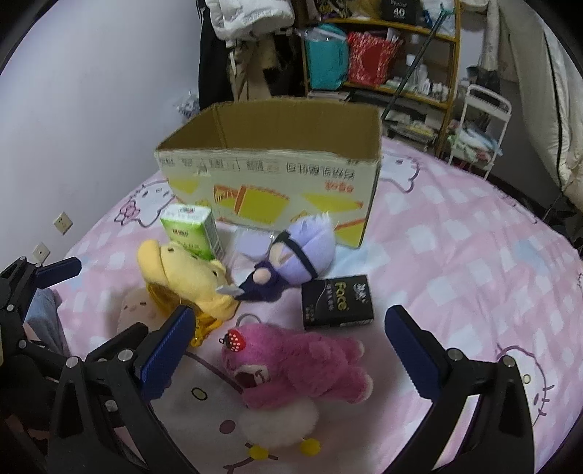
farther item, the purple doll near x=302, y=251 vs the pink bear near x=278, y=366:
purple doll
length (the purple doll near x=302, y=251) (cm):
9.6
the purple doll near x=302, y=251 grasp width (cm):
4.3
